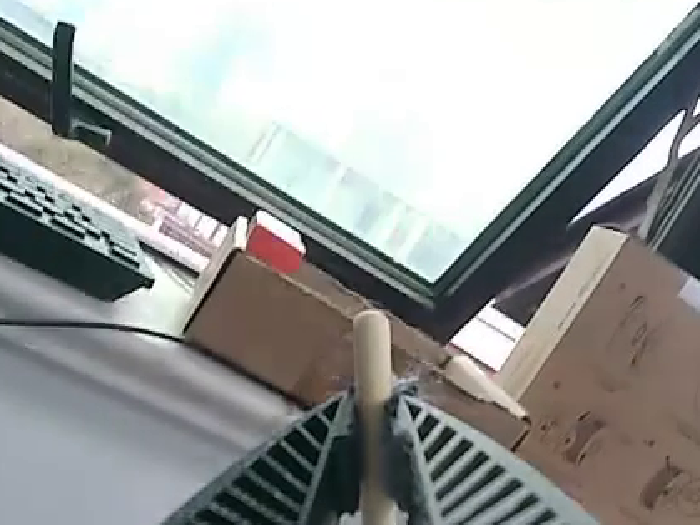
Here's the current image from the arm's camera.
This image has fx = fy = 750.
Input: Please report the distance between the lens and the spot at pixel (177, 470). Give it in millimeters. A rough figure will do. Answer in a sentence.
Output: In camera coordinates, the spot at pixel (177, 470) has a depth of 399 mm.
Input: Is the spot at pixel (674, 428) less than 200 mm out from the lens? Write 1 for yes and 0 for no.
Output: 0
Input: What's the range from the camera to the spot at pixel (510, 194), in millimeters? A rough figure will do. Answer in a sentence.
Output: Along the camera's viewing axis, the spot at pixel (510, 194) is 811 mm out.
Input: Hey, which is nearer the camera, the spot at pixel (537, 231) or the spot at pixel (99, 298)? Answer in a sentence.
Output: Depth-wise, of the spot at pixel (537, 231) and the spot at pixel (99, 298), the nearer is the spot at pixel (99, 298).
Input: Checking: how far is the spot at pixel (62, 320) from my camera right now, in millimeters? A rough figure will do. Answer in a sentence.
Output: The picture puts the spot at pixel (62, 320) at a depth of 338 mm.
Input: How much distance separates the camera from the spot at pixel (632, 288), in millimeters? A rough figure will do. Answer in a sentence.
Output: The z-distance from the camera to the spot at pixel (632, 288) is 495 mm.
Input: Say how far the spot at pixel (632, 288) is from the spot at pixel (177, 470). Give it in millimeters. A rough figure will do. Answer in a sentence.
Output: As the crow flies, the spot at pixel (632, 288) to the spot at pixel (177, 470) is 309 mm.
